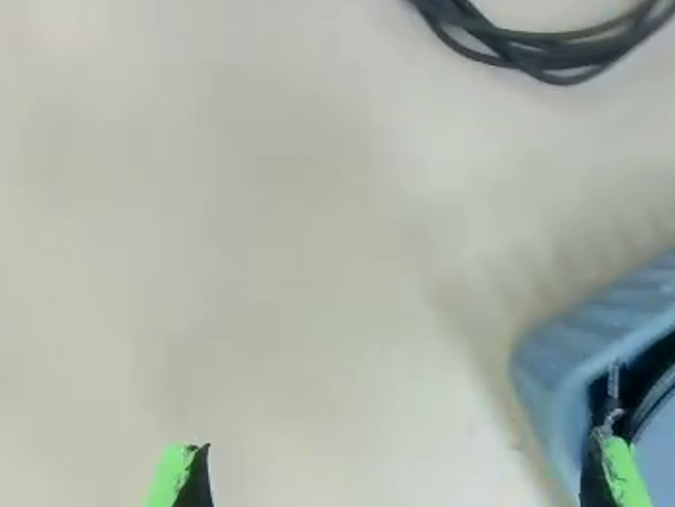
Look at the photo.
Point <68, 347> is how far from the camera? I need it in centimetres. about 33.5 centimetres
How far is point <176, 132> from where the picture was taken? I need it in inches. about 13.0 inches
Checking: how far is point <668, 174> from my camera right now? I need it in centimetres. about 31.9 centimetres
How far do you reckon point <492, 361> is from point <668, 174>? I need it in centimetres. about 12.9 centimetres
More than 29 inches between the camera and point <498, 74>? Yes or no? no
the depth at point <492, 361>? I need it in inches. about 12.8 inches
